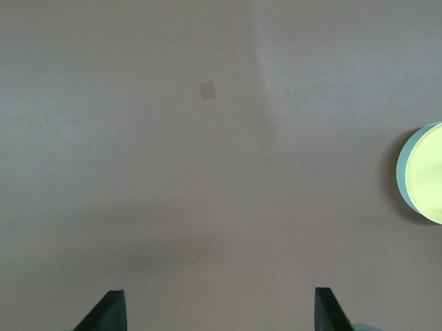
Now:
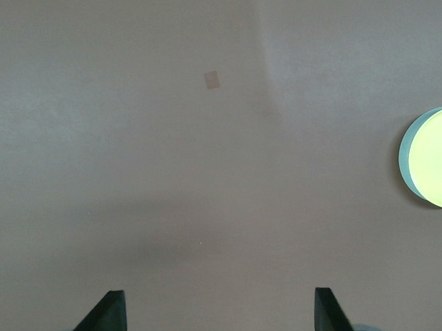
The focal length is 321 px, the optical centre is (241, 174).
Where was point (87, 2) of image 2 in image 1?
[80, 7]
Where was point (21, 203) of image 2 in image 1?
[5, 214]
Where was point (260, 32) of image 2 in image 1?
[257, 42]
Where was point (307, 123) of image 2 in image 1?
[304, 135]
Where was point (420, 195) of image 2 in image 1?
[417, 210]
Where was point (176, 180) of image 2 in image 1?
[168, 192]
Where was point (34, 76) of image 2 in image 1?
[22, 83]
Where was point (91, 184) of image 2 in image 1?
[79, 194]
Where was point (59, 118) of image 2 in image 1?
[48, 126]
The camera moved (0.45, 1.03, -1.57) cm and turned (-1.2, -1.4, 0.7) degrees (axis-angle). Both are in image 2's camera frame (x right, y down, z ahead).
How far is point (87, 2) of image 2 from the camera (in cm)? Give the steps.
In image 1: (80, 7)
Lens distortion: small
Corrected for the turn = (80, 7) rotated by (1.2, 1.4, -0.7) degrees = (86, 2)
Disparity in x = 86 - 87 = -1 px, too small to triangulate
Estimated depth ≈ 55.5 cm
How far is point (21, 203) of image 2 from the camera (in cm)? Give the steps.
In image 1: (5, 214)
Lens distortion: small
Corrected for the turn = (5, 214) rotated by (1.2, 1.4, -0.7) degrees = (18, 209)
Disparity in y = 209 - 203 = 6 px, too small to triangulate
Estimated depth ≈ 60.8 cm
